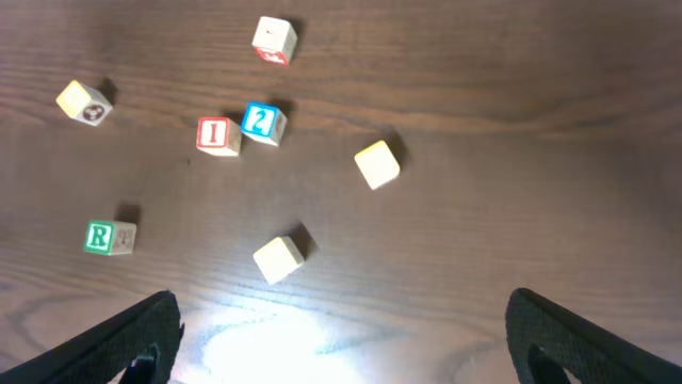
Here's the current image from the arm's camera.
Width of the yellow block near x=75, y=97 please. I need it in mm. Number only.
30
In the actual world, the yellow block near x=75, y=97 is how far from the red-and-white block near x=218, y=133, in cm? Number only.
16.7
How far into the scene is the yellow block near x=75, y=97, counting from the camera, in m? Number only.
0.351
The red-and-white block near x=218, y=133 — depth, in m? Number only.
0.322
